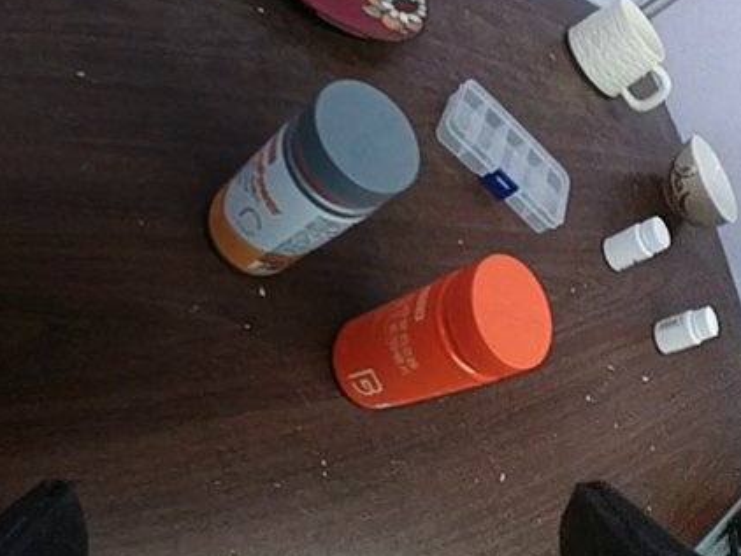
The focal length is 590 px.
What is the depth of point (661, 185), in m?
0.652
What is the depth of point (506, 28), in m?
0.578
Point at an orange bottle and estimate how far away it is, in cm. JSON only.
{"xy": [476, 327], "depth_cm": 22.6}
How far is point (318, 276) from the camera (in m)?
0.327
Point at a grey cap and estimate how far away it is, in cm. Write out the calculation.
Position in the image: (357, 139)
Endpoints: (310, 106), (404, 188)
Size in pixels = √((404 - 310)² + (188 - 106)²) = 125 px
Actual size ≈ 4.9 cm
Distance = focal length × actual size / size in pixels = 590 × 4.9 / 125 = 23.1 cm
